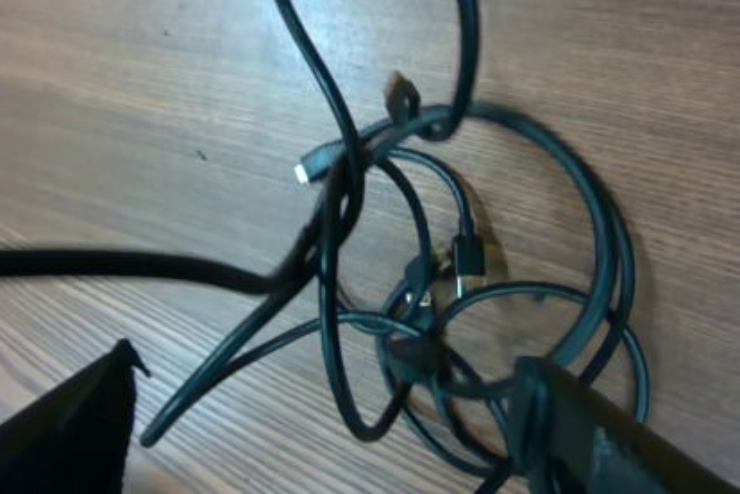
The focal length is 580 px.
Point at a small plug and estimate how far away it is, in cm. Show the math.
Position in the image: (469, 260)
Edge pixels: (466, 236), (471, 289)
Apparent size = √((471 - 466)² + (289 - 236)²) = 53 px
Real size ≈ 2.8 cm
Distance = focal length · real size / apparent size = 580 · 2.8 / 53 = 30.6 cm
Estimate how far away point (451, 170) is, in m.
0.30
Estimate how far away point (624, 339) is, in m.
0.26
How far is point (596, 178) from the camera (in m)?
0.26
